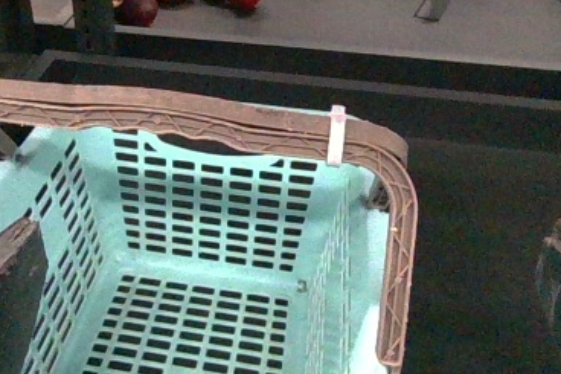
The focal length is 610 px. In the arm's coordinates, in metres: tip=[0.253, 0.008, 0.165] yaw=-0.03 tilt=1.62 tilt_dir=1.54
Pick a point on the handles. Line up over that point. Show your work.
Handles: at (157, 110)
Going straight down, the gripper lands: below the picture
Offset right in the picture ~ -0.047 m
Offset up in the picture ~ 0.222 m
Picture right, in the arm's axes = (cos(yaw), sin(yaw)) = (cos(-0.03), sin(-0.03)) = (1.000, -0.030)
Picture up, in the arm's axes = (-sin(yaw), cos(yaw)) = (0.030, 1.000)
Move = offset right * picture right + offset up * picture up = -0.047 * (1.000, -0.030) + 0.222 * (0.030, 1.000) = (-0.040, 0.223) m
New position = tip + move = (0.253, 0.008) + (-0.040, 0.223) = (0.213, 0.231) m
Distance to move = sqrt((-0.040)**2 + 0.223**2) = 0.227 m
Lined up already (within 0.02 m)? 0.227 >= 0.02, so no
